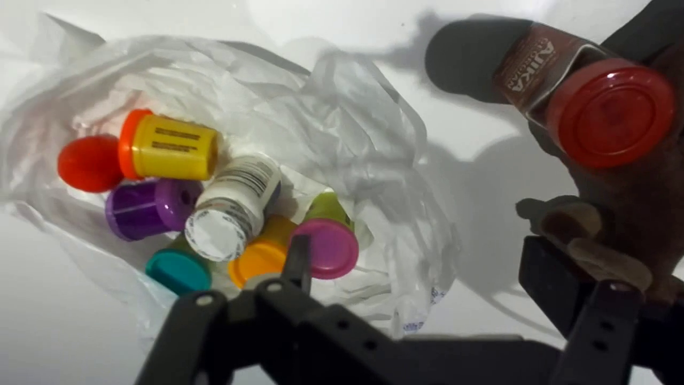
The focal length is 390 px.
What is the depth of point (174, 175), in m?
0.281
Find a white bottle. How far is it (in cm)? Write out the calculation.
Location: (224, 223)
Opposite edges: (204, 191), (264, 222)
Size in pixels = sqrt((264 - 204)^2 + (222 - 191)^2) = 68 px
Real size: about 4.3 cm
Depth = focal length * real size / size in pixels = 390 * 4.3 / 68 = 24.7 cm
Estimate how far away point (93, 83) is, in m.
0.244
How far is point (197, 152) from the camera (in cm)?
27.3
